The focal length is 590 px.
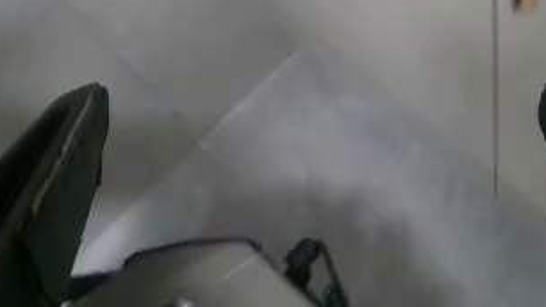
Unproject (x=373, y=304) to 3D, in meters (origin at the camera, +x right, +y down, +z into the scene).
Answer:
(0.142, 0.209, 0.826)

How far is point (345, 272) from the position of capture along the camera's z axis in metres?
0.861

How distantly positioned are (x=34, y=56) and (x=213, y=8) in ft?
0.786

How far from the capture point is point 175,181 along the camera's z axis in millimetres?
1052

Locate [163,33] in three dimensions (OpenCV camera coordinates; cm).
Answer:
(-14.6, -16.2, 77.7)

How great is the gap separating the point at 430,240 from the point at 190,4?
463 mm

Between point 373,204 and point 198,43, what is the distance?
349mm

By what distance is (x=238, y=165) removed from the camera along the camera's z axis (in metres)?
1.008

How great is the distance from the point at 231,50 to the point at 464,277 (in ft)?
1.509

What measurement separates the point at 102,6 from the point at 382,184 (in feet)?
1.539

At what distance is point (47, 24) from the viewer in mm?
678

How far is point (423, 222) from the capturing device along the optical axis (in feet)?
2.735

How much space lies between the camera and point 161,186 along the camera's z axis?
106.4 centimetres

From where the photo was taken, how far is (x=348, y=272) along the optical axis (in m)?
0.858

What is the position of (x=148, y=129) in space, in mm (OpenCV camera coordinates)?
(-188, -38, 898)

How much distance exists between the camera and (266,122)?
3.297 feet

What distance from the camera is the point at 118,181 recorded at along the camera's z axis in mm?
936

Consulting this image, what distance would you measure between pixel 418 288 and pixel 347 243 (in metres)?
0.123
